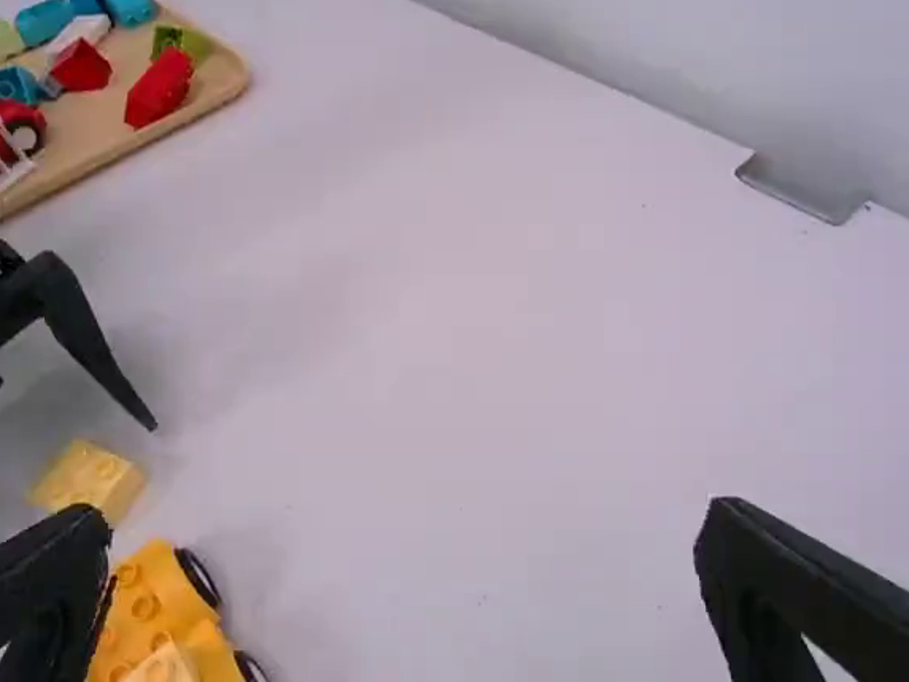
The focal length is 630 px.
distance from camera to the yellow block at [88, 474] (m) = 0.272
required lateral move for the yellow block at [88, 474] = left
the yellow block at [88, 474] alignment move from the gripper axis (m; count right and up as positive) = -0.139, -0.112
